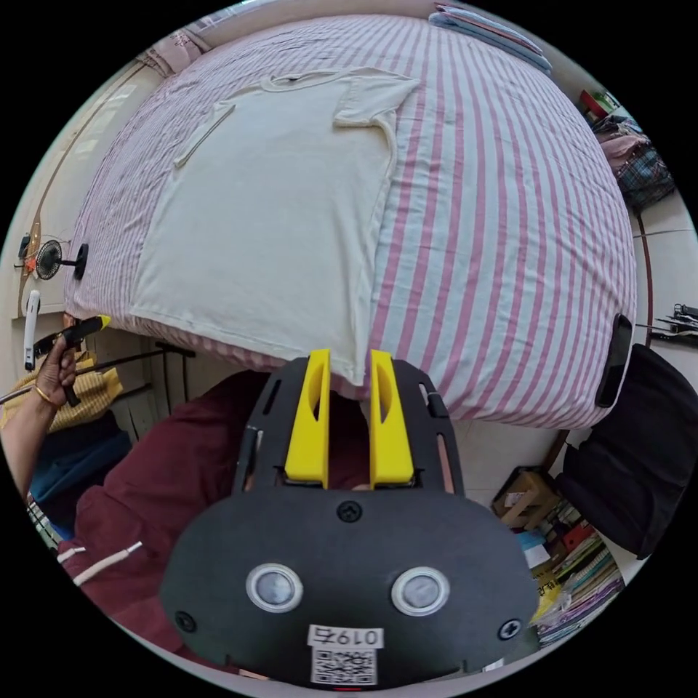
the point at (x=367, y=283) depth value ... 29.1 centimeters
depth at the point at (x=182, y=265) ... 33.1 centimeters
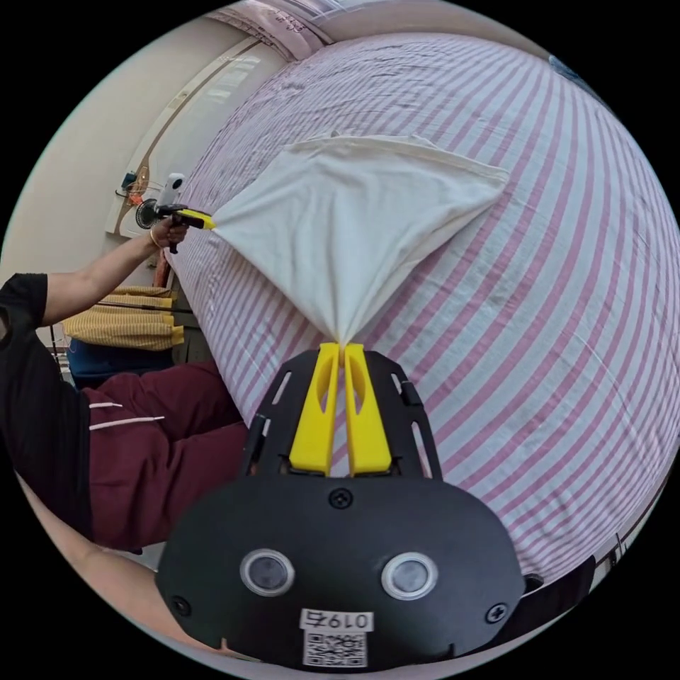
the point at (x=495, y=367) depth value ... 21.8 centimeters
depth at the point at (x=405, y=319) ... 28.5 centimeters
